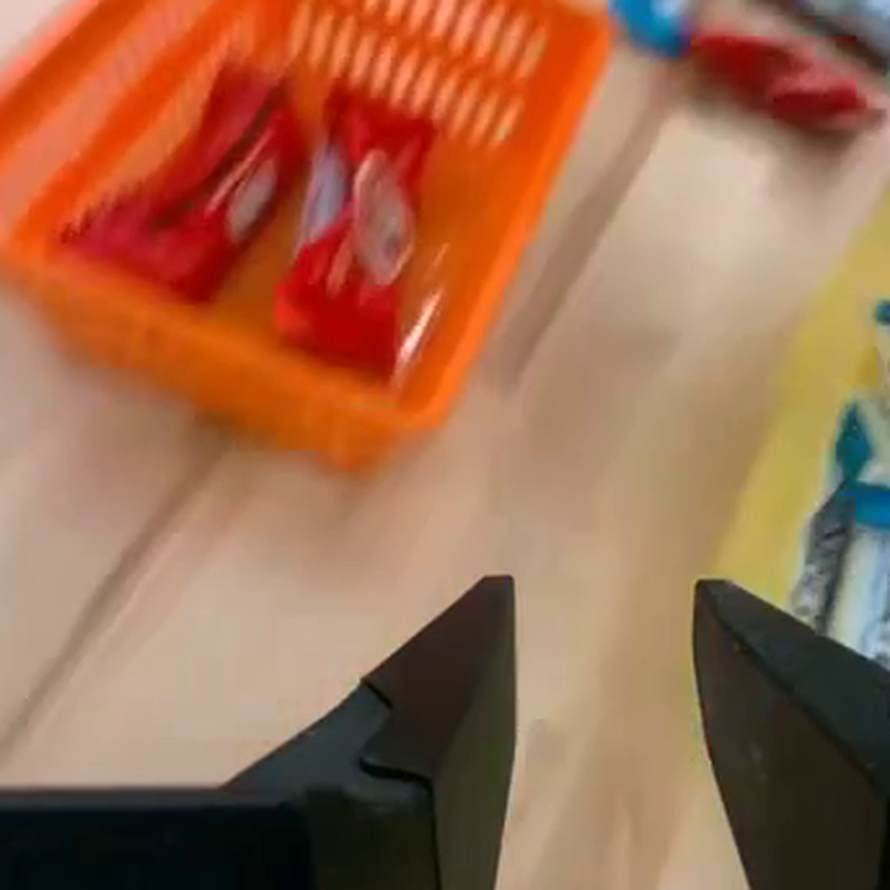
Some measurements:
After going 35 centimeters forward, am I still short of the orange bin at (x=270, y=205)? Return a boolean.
False
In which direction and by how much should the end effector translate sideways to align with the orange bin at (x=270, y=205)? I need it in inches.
3.3 inches to the left
